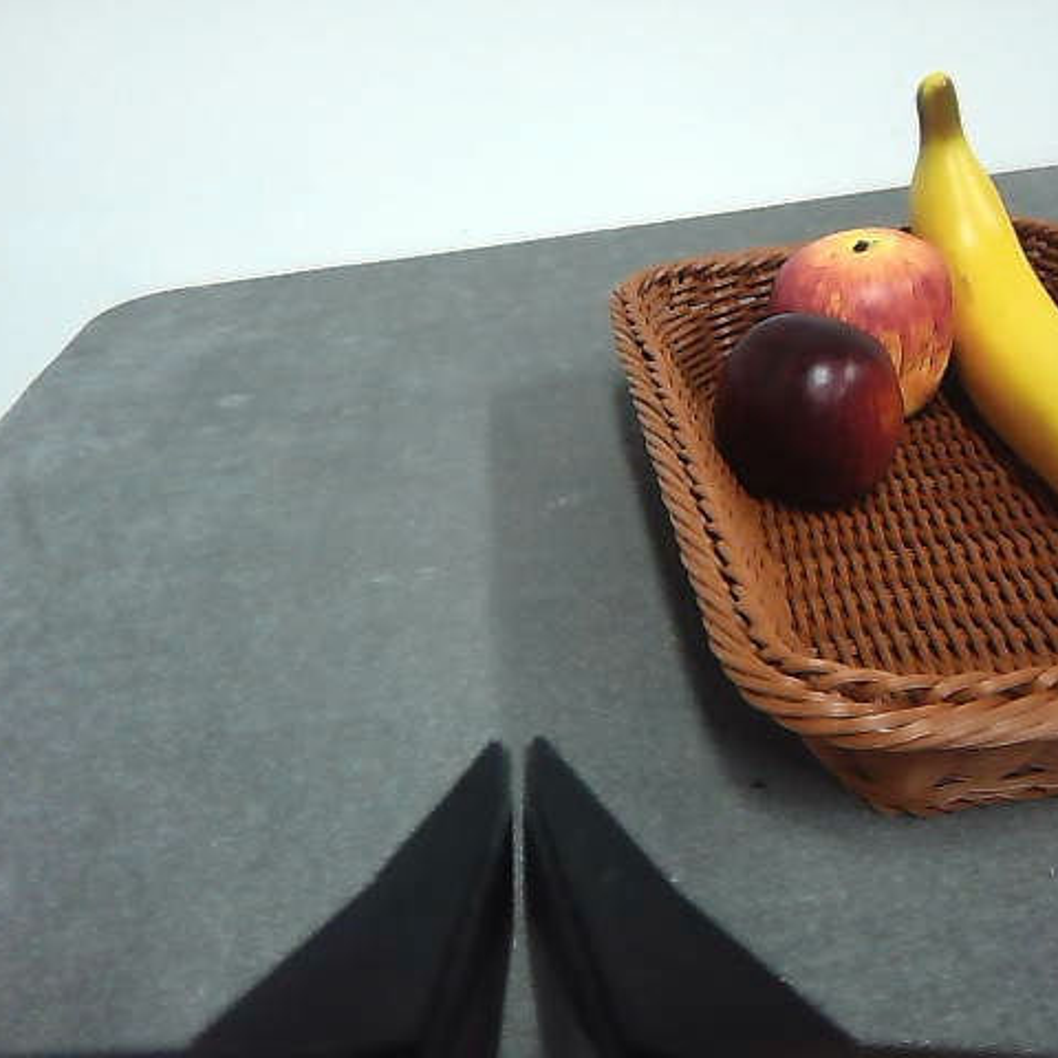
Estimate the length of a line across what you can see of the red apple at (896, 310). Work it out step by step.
Real span ≈ 6.7 cm
Edges: (811, 243), (949, 353)
Span in the image = sqrt((949 - 811)^2 + (353 - 243)^2) = 176 px
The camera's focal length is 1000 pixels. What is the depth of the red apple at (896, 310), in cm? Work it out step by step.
Distance from the camera = focal length * real span / span in the image = 1000 * 6.7 / 176 = 38.1 cm
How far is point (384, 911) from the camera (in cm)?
8.3
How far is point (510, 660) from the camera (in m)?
0.33
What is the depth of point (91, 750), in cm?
31.9
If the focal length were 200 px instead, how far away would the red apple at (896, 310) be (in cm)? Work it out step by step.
Distance from the camera = focal length * real span / span in the image = 200 * 6.7 / 176 = 7.6 cm
